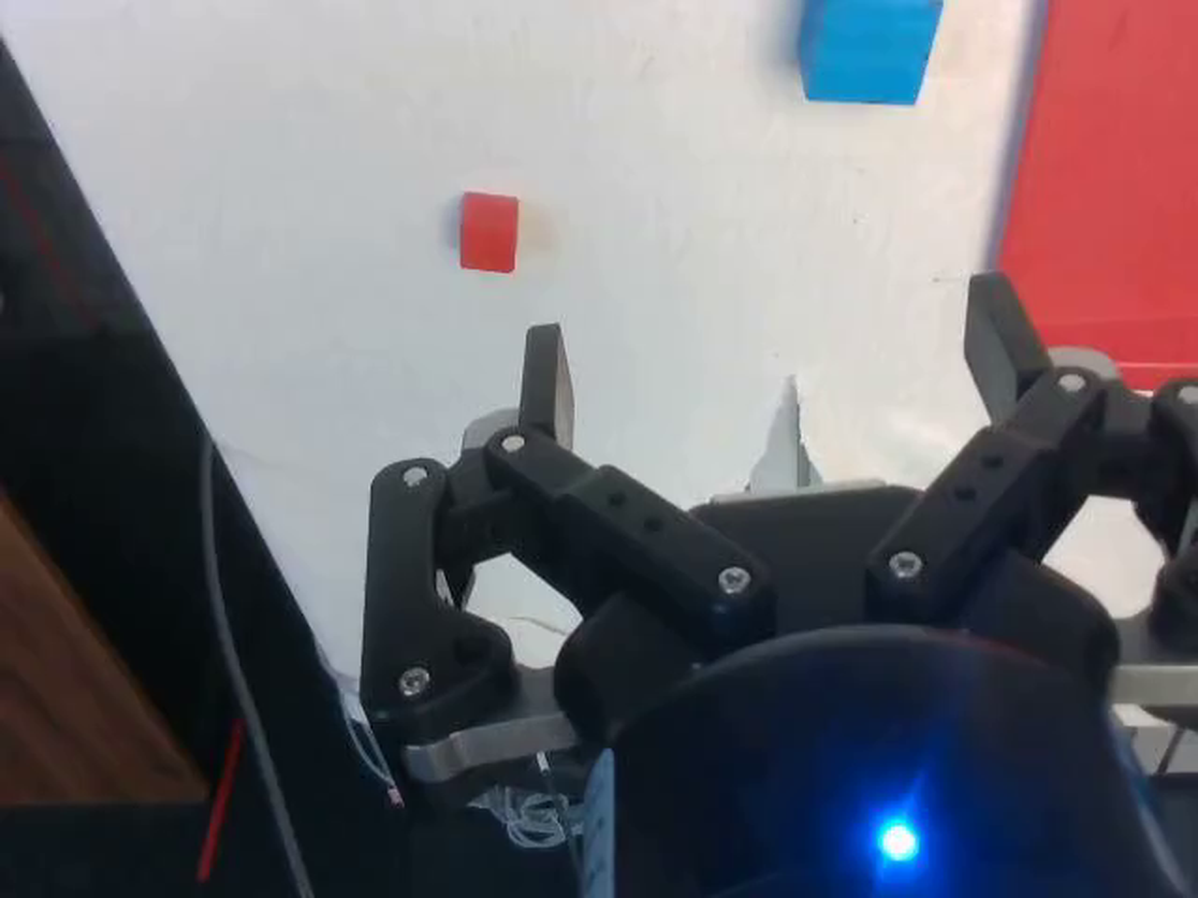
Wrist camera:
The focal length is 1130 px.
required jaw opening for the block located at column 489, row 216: 29 mm
